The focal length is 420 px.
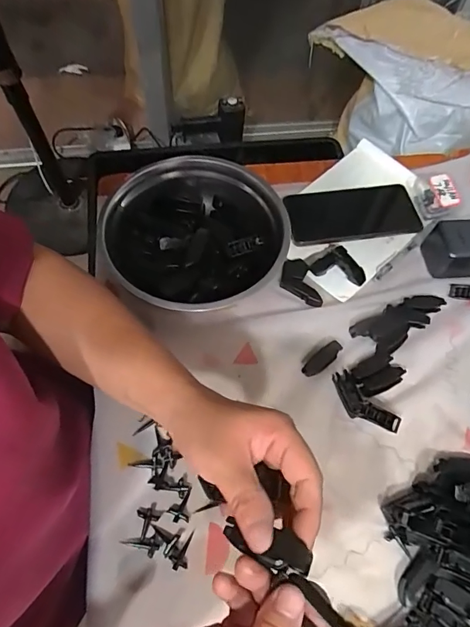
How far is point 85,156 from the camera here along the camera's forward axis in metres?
1.272

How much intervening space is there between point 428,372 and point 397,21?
907 millimetres

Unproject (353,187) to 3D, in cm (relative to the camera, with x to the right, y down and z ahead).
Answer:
(15.6, -16.5, 55.6)

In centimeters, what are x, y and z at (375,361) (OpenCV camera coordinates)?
(15.0, 5.2, 45.4)

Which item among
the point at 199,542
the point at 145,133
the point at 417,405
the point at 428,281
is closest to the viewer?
the point at 199,542

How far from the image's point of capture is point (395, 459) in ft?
1.376

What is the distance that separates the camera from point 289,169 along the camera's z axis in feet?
1.917

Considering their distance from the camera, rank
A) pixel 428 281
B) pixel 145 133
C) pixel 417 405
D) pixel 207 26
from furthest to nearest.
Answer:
pixel 145 133, pixel 207 26, pixel 428 281, pixel 417 405

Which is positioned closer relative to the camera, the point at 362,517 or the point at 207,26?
the point at 362,517

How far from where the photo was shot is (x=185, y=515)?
0.384m

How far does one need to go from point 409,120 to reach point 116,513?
3.588ft

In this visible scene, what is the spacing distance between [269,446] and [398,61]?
3.551ft

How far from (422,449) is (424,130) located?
3.031ft

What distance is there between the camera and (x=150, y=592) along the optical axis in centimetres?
35.9

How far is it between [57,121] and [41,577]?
1.773 metres

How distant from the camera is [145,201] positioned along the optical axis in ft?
1.570

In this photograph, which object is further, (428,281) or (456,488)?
(428,281)

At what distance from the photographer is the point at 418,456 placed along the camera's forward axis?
42.1 cm

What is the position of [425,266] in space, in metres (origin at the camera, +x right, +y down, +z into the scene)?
(0.237, -0.058, 0.527)

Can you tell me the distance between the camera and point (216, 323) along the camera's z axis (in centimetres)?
47.2

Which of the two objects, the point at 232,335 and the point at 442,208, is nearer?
the point at 232,335

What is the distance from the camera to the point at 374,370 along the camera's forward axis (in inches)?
17.67

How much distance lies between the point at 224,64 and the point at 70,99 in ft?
2.452
